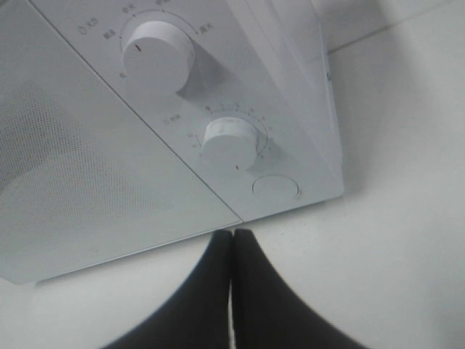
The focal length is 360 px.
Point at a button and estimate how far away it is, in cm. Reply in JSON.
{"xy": [276, 187], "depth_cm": 28.3}
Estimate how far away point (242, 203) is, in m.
0.30
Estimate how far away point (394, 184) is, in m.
0.28
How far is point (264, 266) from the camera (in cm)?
9.2
